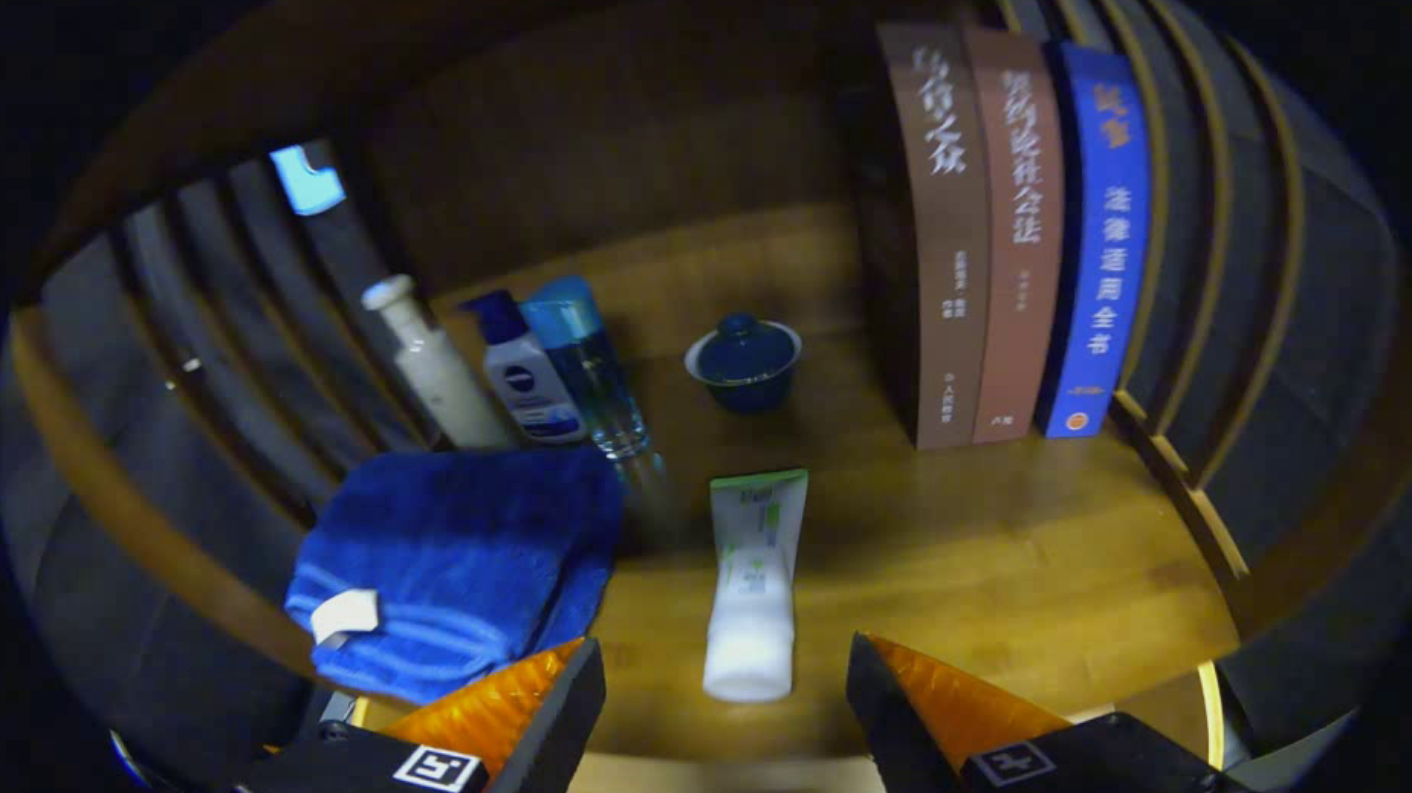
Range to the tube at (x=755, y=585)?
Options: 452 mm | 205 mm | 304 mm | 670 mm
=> 205 mm
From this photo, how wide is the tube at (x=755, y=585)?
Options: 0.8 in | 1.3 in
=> 1.3 in
